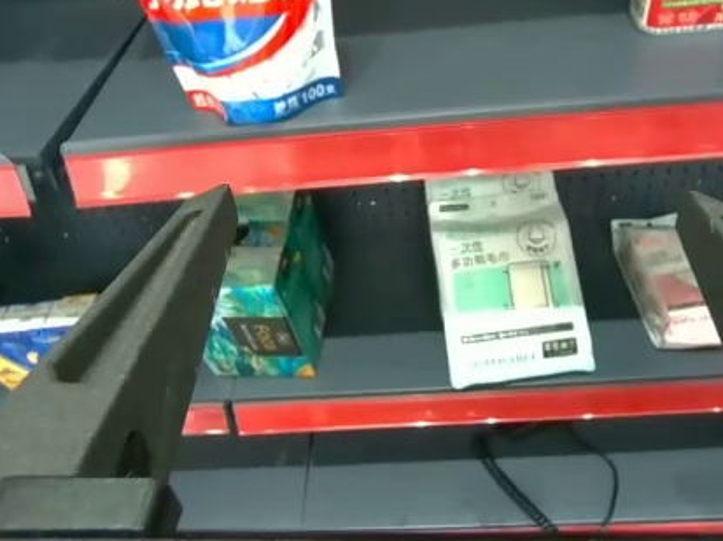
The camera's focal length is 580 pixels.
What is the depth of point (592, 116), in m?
0.39
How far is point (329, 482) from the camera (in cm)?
105.3
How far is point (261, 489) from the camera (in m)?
1.06
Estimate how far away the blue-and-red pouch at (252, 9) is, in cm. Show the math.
Actual span ≈ 12.5 cm
Opposite edges: (151, 20), (331, 2)
Apparent span = √((331 − 151)² + (20 − 2)²) = 181 px
Depth = focal length × actual span ÷ apparent span = 580 × 12.5 ÷ 181 = 40.1 cm
